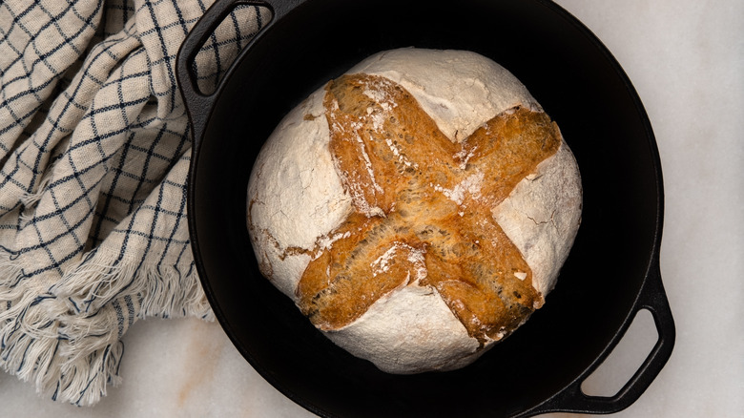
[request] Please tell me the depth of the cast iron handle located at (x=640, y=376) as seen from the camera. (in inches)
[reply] 22.3
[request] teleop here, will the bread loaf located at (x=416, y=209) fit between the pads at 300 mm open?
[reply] yep
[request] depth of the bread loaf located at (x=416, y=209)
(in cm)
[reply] 55.4
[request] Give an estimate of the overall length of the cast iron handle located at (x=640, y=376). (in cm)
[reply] 8.3
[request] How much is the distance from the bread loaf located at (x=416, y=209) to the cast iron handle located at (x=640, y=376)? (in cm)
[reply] 16.7
